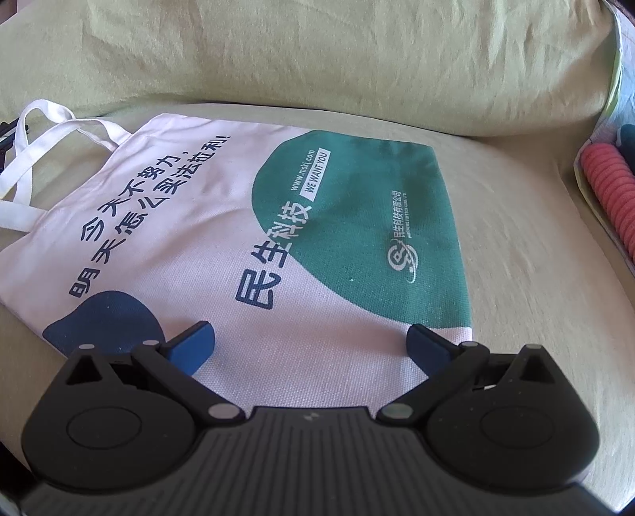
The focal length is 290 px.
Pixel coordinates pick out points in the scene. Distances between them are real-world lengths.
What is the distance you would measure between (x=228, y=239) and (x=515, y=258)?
231 millimetres

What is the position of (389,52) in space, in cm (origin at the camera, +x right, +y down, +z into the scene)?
(12.0, -30.9, 35.8)

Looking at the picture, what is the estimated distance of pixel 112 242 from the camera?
0.182 m

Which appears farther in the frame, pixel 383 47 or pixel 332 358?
pixel 383 47

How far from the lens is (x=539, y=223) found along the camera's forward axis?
0.848 feet

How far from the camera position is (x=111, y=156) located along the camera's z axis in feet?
0.875

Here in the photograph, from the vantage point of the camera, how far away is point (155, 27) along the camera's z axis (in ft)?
1.207

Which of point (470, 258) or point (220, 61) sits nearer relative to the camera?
point (470, 258)

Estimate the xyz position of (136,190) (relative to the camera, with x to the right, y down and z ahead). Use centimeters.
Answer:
(-15.3, -6.0, 22.7)

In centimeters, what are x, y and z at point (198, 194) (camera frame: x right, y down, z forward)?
(-8.9, -5.1, 22.3)

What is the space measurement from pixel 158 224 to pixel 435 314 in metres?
0.194

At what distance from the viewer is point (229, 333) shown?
0.145 m

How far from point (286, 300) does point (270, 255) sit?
0.034m

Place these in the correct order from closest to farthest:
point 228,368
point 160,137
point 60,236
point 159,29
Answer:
1. point 228,368
2. point 60,236
3. point 160,137
4. point 159,29

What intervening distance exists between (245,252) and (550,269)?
259 mm

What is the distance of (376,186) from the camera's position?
9.82 inches

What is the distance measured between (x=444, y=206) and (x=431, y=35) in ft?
1.027

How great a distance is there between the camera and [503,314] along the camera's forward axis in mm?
171

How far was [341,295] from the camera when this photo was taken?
0.536 feet

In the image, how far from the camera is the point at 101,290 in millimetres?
154

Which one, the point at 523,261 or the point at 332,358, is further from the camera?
the point at 523,261

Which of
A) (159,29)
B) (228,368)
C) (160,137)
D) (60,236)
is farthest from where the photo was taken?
(159,29)
